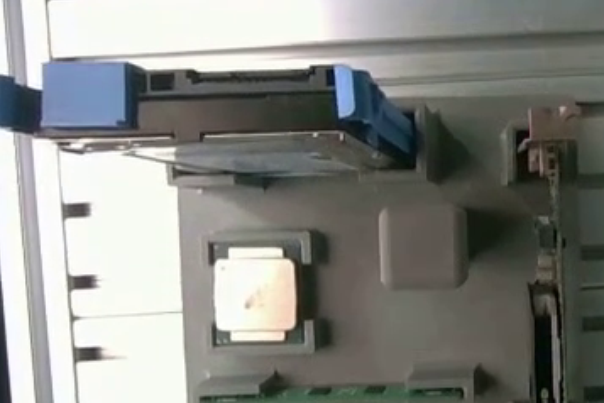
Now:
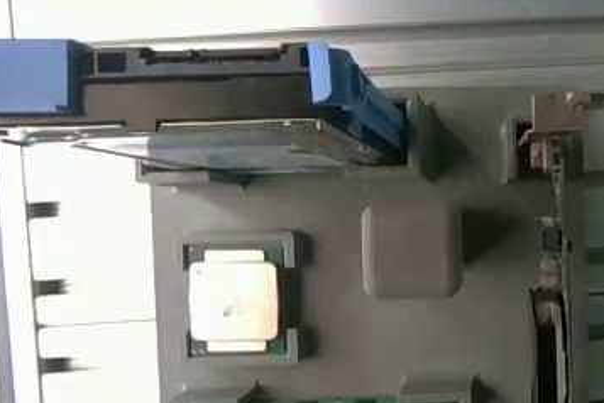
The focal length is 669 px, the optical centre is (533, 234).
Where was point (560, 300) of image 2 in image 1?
[556, 293]
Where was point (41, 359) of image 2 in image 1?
[75, 348]
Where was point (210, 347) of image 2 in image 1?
[233, 337]
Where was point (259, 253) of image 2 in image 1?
[279, 250]
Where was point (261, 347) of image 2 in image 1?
[280, 337]
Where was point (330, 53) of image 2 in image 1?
[353, 74]
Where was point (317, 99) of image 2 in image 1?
[342, 114]
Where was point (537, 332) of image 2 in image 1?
[534, 323]
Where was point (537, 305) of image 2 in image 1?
[534, 298]
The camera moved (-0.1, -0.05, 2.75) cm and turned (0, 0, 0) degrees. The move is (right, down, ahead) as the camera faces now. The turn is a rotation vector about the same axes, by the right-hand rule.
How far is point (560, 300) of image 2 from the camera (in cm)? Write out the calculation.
Match in image 1: (556, 293)
Lens distortion: small
Without the rotation = (556, 293) rotated by (0, 0, 0) degrees = (556, 293)
Parallax in y = 293 - 300 = -7 px, too small to triangulate
Depth by eye ~ 26.9 cm
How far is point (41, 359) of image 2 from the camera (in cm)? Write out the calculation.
Match in image 1: (75, 348)
Lens distortion: too large to triangulate
Depth by eye ~ 34.1 cm
